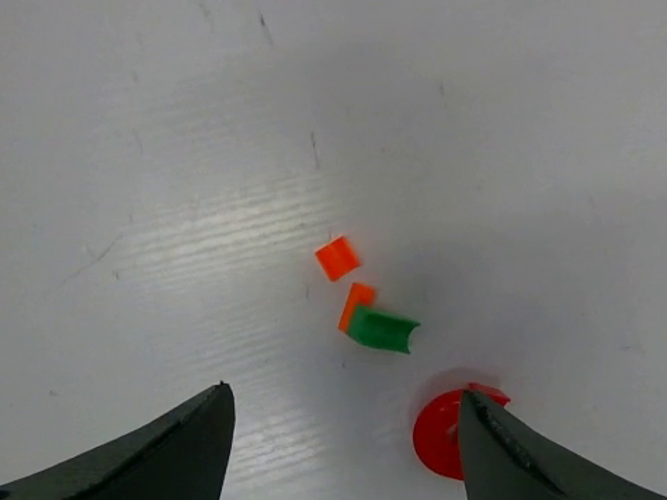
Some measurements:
What left-right shift would put the TCP in line with the green lego at pixel (378,329)? Tell me briefly.
It comes to 10 mm right.
Tell me the distance from the viewpoint to the orange lego at pixel (337,257). Tell me briefly.
Its depth is about 257 mm.
How far sideways must you move the gripper to be aligned with the orange lego at pixel (337,257)? Tell me briefly.
9 mm left, approximately.
How far forward until the jaws are level with the green lego at pixel (378,329)? Tell me briefly.
Looks like 80 mm.
